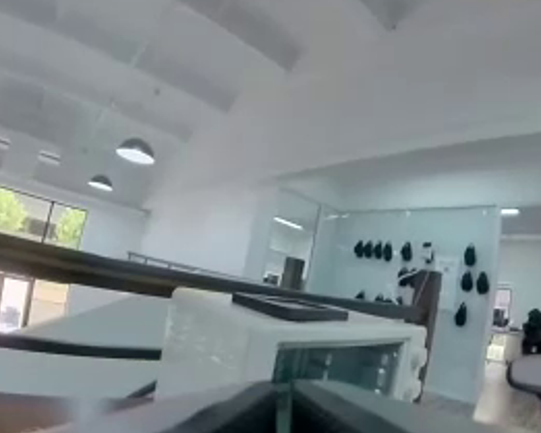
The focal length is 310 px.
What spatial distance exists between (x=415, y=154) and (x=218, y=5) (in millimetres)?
2591

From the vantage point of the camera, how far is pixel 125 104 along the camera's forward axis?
480.4cm

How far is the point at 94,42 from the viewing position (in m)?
3.517

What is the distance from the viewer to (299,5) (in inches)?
114.17

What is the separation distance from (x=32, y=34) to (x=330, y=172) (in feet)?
14.091

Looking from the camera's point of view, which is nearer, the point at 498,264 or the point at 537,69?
the point at 537,69

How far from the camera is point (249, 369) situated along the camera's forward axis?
310mm

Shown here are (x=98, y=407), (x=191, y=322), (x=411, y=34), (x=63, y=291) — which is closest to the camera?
(x=191, y=322)

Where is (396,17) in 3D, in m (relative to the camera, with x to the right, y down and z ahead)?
(1.208, -1.945, 2.630)

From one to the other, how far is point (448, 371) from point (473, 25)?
12.089 feet

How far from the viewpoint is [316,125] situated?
3196mm

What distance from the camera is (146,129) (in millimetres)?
5279

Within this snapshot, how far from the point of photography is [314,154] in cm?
310.2

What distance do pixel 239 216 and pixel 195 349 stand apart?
377.6cm

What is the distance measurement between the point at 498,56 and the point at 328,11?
5.797ft

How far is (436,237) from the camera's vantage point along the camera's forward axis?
3.827 m

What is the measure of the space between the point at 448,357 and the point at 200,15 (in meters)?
4.887

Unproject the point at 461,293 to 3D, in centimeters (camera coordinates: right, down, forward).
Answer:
(234.1, 93.2, 340.3)

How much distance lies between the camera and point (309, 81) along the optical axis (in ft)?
11.366

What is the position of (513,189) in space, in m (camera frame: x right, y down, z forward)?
(2.842, -0.343, 3.110)

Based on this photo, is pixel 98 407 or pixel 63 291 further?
pixel 63 291

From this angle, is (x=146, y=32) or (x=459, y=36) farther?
(x=146, y=32)

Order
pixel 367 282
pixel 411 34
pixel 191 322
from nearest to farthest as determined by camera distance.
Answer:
1. pixel 191 322
2. pixel 411 34
3. pixel 367 282
